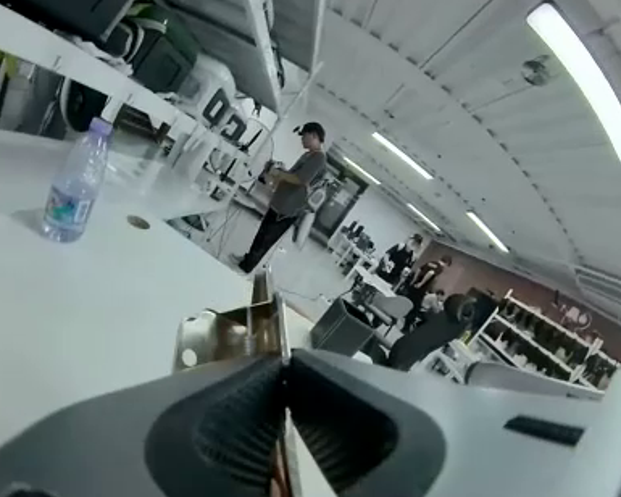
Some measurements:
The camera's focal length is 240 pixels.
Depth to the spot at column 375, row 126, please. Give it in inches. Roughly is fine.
157 in
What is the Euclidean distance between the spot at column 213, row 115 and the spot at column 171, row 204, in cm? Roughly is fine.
48 cm
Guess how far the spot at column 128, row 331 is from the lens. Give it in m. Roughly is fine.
0.25 m
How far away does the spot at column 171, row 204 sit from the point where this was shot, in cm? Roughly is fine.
108 cm
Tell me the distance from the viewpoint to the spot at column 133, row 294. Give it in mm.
305 mm
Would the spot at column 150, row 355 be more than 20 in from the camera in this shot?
Nope
